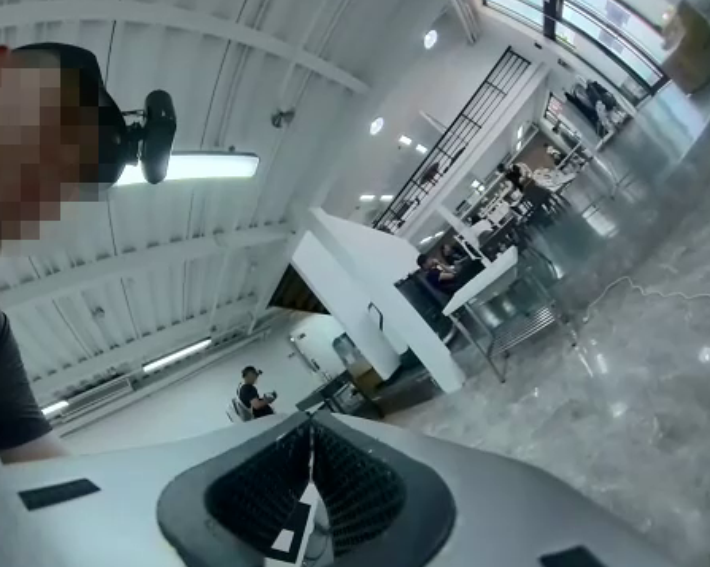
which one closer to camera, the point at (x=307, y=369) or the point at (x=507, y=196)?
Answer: The point at (x=307, y=369) is nearer.
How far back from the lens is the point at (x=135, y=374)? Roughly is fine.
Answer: Estimated at 2.7 m.
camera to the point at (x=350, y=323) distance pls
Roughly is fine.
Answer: I'd say 3.3 m.
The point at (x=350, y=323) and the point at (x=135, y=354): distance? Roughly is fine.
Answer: I'd say 3.1 m.
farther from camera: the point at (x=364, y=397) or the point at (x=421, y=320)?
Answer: Probably the point at (x=364, y=397).
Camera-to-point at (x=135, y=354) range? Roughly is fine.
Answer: That's 2.4 m.
